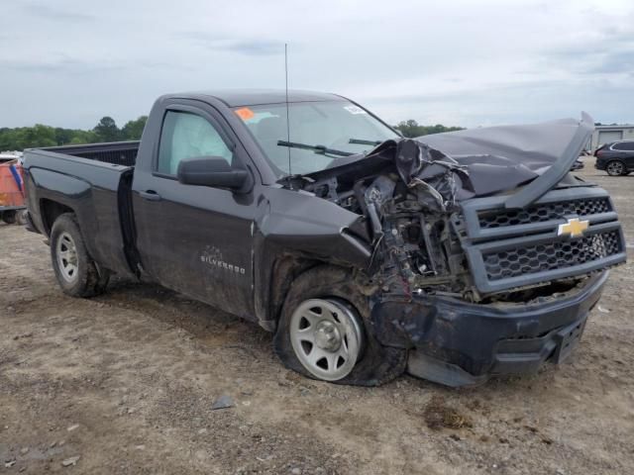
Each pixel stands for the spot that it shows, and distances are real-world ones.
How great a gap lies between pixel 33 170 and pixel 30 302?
137 centimetres

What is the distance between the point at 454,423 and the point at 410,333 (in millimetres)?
536

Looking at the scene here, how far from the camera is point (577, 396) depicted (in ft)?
12.1

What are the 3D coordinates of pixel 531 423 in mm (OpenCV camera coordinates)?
(1186, 1027, 3375)

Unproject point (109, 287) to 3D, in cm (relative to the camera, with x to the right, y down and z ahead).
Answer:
(-221, 53, 648)

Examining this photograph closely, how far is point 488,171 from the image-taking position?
11.6 ft

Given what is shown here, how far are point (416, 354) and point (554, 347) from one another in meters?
0.77

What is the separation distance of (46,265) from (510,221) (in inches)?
249

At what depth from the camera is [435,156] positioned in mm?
3645

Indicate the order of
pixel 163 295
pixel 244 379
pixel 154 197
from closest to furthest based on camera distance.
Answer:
pixel 244 379 < pixel 154 197 < pixel 163 295

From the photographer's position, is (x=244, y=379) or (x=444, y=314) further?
(x=244, y=379)

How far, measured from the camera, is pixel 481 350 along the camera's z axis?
327 cm

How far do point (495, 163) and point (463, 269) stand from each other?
0.83m

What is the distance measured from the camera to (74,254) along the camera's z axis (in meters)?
6.08

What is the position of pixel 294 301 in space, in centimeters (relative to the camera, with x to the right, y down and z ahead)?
(-14, 40, 386)

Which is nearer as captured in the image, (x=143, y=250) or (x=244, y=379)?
(x=244, y=379)

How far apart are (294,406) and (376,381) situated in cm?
52

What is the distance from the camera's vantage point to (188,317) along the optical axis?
5.38 m

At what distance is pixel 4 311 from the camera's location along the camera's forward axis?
5773 mm

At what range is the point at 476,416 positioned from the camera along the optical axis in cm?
345

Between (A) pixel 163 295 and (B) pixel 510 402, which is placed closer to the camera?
(B) pixel 510 402

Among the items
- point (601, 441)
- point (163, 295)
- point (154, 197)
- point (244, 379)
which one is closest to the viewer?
point (601, 441)

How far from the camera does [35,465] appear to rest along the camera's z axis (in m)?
3.08
